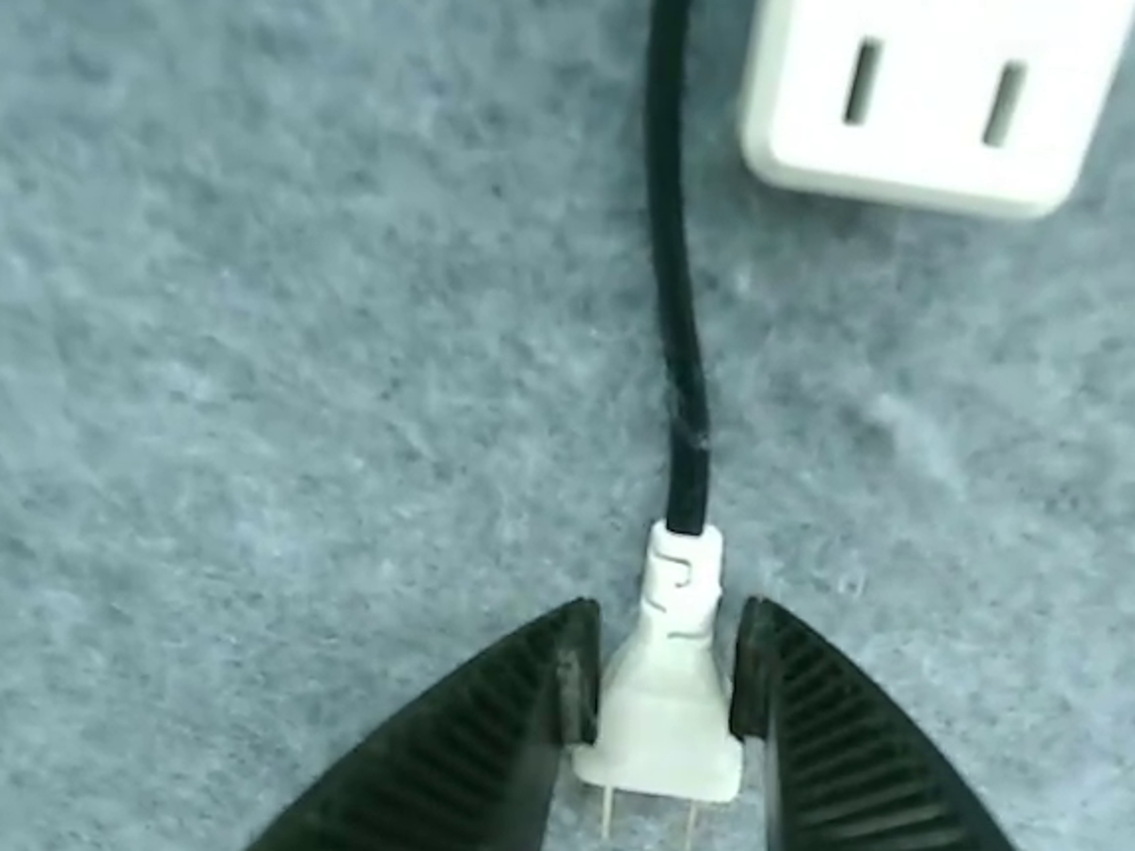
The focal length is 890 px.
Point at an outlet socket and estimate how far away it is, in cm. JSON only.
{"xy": [937, 96], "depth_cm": 7.4}
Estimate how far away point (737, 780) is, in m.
0.117
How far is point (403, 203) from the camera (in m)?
0.100
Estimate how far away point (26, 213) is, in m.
0.104
